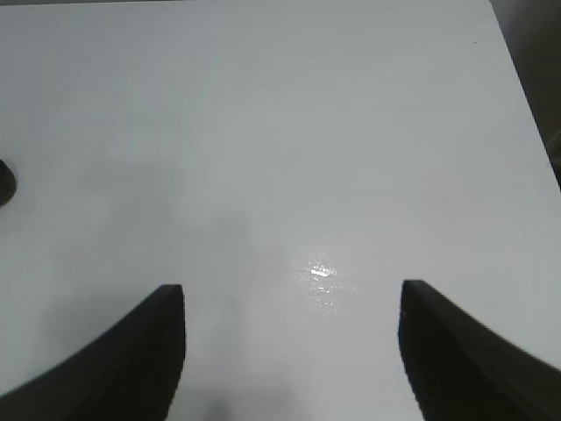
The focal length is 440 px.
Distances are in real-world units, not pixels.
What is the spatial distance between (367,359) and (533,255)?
0.569 feet

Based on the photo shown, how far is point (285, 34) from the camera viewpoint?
0.554m

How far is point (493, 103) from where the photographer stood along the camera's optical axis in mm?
484

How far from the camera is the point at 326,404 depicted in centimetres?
31.3

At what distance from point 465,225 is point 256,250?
0.188 m

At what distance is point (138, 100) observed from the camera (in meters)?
0.487

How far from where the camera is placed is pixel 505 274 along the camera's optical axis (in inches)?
14.53

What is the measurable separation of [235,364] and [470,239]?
0.226m

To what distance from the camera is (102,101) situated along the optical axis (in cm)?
48.6

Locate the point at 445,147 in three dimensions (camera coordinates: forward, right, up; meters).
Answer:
(0.447, 0.167, 0.048)

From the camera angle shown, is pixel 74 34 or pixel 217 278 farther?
pixel 74 34

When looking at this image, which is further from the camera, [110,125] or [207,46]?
[207,46]

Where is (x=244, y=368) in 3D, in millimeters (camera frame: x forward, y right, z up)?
(327, -26, -128)

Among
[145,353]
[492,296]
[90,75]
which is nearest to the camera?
[145,353]

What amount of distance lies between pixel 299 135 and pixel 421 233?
15.8 cm

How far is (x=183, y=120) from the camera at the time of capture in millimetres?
470

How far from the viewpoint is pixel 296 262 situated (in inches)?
14.79

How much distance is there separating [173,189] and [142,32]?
0.251 metres

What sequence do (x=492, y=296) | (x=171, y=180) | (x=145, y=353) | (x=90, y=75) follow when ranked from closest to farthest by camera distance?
(x=145, y=353)
(x=492, y=296)
(x=171, y=180)
(x=90, y=75)

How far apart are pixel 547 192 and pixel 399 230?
150 mm

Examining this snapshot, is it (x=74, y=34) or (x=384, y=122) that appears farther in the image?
(x=74, y=34)

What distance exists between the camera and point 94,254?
1.245ft

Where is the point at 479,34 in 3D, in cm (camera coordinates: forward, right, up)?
(55.4, 24.8, 20.1)
